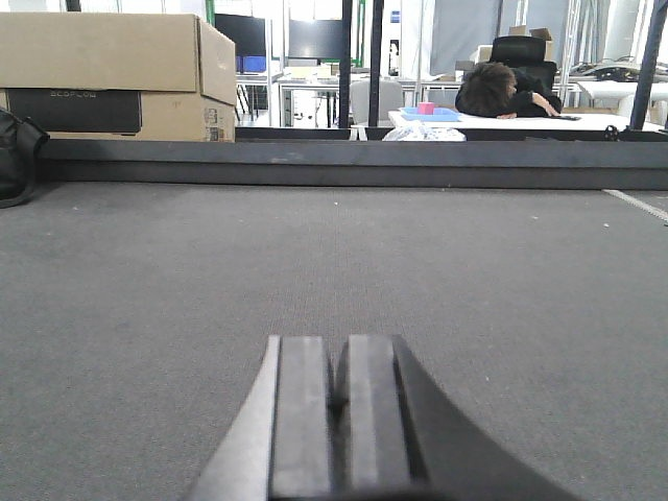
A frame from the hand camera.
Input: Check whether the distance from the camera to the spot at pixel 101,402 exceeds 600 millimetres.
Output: No.
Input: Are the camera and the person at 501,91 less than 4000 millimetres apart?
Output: Yes.
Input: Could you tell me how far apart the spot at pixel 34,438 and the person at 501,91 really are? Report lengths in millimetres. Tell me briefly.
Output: Roughly 2139 millimetres in a straight line.
